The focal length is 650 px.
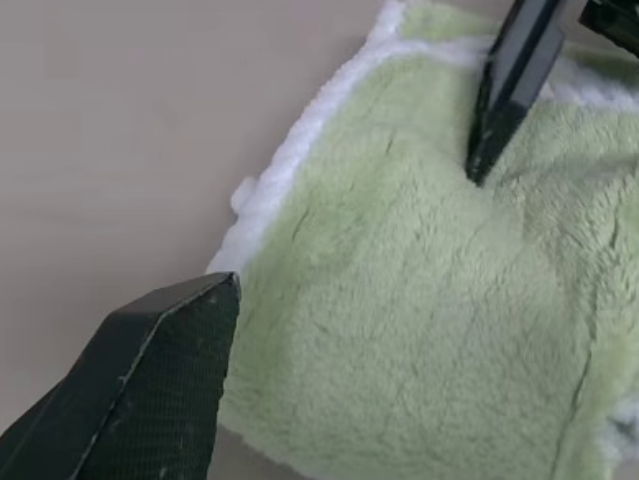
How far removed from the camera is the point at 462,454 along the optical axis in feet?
0.496

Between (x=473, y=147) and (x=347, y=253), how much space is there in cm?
5.1

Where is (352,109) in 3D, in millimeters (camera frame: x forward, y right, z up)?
(189, 10, 38)

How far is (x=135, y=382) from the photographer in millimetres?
70

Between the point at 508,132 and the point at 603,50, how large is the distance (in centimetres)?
8.0

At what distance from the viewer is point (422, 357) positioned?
0.512ft

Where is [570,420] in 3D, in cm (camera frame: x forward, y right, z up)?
(14.8, 6.0, -4.3)

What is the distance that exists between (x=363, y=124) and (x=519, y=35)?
0.167 feet

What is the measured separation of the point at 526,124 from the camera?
19.1cm

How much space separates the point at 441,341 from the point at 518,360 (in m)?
0.019

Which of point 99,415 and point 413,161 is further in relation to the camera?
point 413,161

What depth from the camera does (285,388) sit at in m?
0.154

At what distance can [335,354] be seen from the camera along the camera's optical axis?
6.16 inches

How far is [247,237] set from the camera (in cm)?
16.2

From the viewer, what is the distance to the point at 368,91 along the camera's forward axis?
0.196m

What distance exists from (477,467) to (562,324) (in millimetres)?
41

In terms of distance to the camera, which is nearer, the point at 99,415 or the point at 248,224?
the point at 99,415

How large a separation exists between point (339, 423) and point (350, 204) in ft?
0.182

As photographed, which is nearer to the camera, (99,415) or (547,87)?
(99,415)

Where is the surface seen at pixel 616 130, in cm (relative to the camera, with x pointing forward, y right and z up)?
(18.3, 8.8, 3.3)

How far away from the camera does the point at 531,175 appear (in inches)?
7.19
